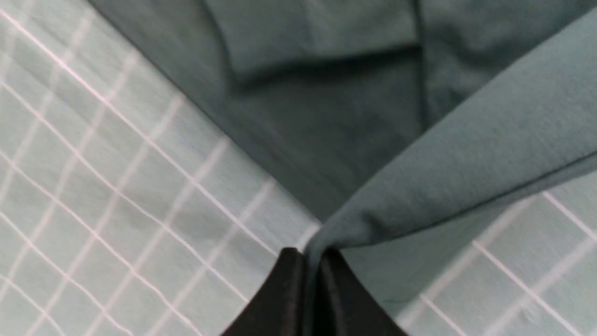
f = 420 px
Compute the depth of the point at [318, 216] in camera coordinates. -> 27.5 cm.
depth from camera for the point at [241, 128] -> 27.6 cm.
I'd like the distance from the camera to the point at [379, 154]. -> 25.7 cm.
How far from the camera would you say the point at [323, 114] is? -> 26.1 cm.
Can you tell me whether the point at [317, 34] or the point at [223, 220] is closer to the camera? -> The point at [317, 34].
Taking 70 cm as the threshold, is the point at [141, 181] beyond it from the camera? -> No.
